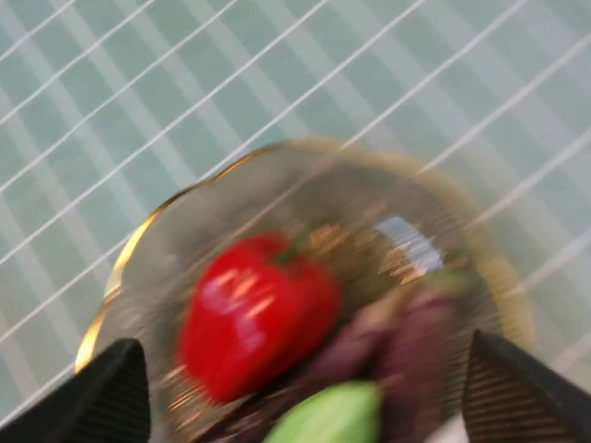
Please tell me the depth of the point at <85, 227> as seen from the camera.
16.1 inches.
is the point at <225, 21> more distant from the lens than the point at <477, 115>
Yes.
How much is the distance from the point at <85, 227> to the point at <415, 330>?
9.8 inches.
